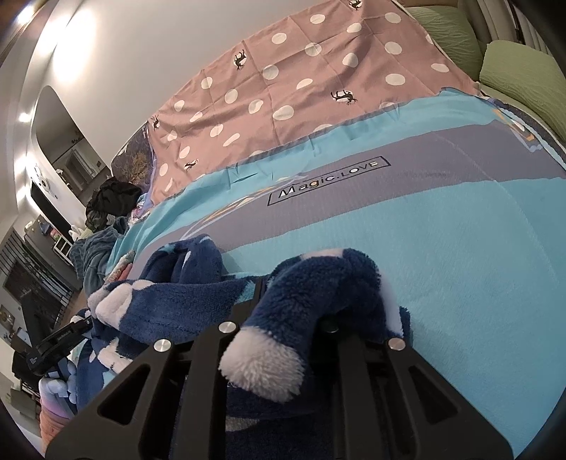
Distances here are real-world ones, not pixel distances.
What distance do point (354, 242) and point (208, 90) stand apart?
1023 millimetres

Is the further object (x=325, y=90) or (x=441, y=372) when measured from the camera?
(x=325, y=90)

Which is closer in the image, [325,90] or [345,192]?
[345,192]

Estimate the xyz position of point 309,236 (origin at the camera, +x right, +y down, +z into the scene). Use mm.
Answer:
(29, 5, 211)

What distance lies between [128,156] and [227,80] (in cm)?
83.2

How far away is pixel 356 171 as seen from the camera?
10.03 inches

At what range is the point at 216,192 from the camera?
60.2cm

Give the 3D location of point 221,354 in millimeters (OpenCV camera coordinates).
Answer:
(-21, 44, 67)

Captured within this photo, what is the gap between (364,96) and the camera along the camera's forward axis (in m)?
0.530

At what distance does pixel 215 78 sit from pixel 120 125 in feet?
2.923

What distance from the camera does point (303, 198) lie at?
262mm

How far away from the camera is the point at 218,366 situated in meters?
0.060

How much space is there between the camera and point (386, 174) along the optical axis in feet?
0.727

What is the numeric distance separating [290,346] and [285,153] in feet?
1.825

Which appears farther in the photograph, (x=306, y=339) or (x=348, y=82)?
(x=348, y=82)

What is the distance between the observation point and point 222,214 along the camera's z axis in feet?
1.151

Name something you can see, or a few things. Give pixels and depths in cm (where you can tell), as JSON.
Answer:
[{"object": "bed cover", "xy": [460, 248], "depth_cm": 12.6}, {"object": "fleece garment", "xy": [177, 304]}]

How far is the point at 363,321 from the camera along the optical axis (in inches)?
3.48
